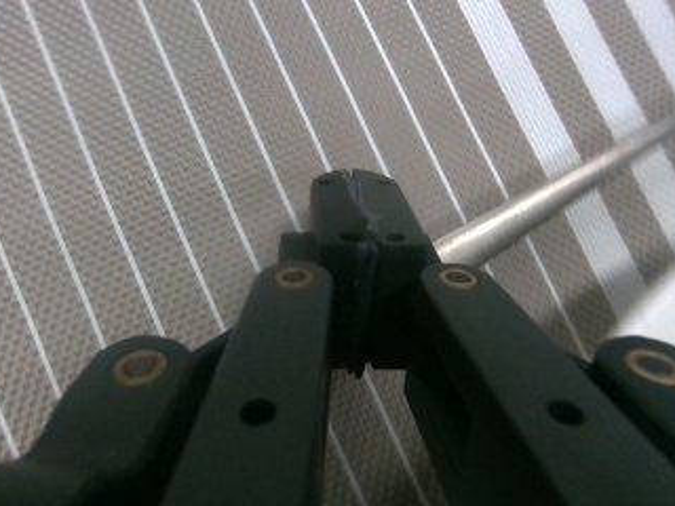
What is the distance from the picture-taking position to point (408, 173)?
0.117 m

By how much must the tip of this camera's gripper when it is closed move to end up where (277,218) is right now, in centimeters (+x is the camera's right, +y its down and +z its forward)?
(-1.5, -0.4, 0.3)

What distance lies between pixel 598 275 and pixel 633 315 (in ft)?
0.044

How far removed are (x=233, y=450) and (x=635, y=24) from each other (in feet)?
0.502

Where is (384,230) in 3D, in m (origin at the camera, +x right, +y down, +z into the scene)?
(0.009, -0.004, 0.087)

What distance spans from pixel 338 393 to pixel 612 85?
111mm

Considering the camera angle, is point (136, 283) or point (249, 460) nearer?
point (249, 460)

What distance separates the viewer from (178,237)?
0.107 meters

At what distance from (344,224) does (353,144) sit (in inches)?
1.41

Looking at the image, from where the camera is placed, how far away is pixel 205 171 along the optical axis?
11.1 centimetres

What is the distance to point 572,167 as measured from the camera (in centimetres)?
12.2

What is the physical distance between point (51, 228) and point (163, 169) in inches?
1.15

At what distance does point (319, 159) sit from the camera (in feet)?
0.377

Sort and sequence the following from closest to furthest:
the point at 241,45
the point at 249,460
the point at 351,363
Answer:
1. the point at 249,460
2. the point at 351,363
3. the point at 241,45

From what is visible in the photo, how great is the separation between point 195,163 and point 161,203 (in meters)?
0.013

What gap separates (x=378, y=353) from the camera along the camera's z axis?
90 mm

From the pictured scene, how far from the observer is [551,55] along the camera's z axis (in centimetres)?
12.7

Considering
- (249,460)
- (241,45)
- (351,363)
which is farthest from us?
(241,45)

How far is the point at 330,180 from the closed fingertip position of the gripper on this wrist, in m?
0.013

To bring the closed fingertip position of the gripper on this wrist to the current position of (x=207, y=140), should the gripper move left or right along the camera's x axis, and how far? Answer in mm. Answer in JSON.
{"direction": "left", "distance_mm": 32}

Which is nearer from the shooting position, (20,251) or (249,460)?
(249,460)

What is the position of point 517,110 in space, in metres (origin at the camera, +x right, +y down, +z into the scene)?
(0.048, -0.038, 0.123)

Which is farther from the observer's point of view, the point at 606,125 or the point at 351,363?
the point at 606,125

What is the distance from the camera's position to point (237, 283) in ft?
0.353

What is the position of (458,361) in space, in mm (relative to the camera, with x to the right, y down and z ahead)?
(17, 15, 66)

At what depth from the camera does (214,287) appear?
0.107m

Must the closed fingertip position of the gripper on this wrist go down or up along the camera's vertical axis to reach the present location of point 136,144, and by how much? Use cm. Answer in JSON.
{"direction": "up", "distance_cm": 2.2}
